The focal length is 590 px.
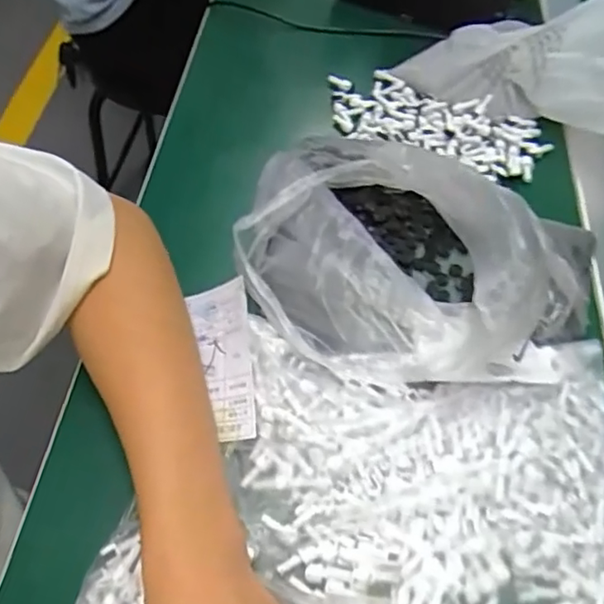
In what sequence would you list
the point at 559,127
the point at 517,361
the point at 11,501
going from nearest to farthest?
the point at 517,361 → the point at 11,501 → the point at 559,127

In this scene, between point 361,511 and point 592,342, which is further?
point 592,342

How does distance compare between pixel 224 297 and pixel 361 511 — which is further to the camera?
pixel 224 297

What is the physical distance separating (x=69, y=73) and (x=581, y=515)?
985 millimetres

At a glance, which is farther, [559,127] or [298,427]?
[559,127]

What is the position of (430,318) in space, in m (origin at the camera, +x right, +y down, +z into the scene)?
(0.079, 0.010, 0.367)

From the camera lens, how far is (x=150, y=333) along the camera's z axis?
34.5 centimetres

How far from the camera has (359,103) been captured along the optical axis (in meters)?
0.523

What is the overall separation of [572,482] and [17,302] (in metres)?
0.314

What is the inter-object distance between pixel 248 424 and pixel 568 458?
7.14 inches

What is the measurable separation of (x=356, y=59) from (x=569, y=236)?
268mm

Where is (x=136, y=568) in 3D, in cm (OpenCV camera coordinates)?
(-8.6, 13.9, 30.5)

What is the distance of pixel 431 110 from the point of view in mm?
509

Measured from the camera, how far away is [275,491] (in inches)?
13.38

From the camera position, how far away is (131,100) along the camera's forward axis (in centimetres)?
102.8

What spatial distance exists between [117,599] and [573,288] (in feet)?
1.093

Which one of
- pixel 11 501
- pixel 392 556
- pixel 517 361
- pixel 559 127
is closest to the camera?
pixel 392 556

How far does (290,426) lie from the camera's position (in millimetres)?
345

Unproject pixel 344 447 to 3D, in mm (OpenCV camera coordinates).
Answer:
(24, 83, 338)

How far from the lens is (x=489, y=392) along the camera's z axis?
34.5 centimetres

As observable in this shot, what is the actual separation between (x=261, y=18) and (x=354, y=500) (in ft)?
1.598

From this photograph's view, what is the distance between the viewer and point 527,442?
1.087 feet

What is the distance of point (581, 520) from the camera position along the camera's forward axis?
1.052ft
